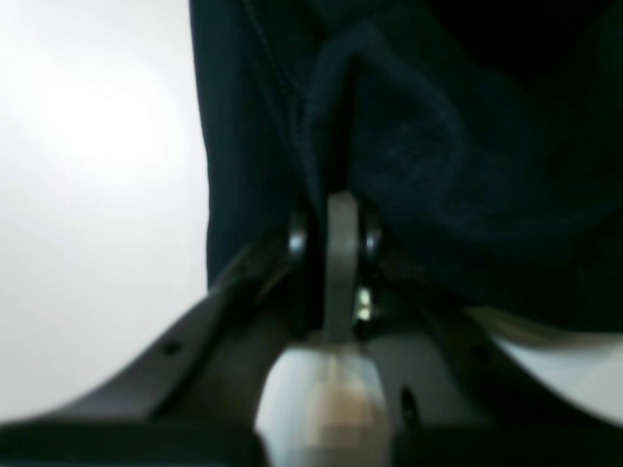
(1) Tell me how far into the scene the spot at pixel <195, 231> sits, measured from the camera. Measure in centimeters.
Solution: 12.6 centimeters.
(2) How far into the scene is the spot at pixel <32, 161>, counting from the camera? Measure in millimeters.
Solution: About 123 millimeters from the camera.
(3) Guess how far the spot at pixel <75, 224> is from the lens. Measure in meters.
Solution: The spot at pixel <75, 224> sits about 0.123 meters away.
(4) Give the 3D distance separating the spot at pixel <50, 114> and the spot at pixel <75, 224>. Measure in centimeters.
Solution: Roughly 3.9 centimeters in a straight line.
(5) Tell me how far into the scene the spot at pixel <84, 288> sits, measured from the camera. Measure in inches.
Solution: Approximately 4.9 inches.
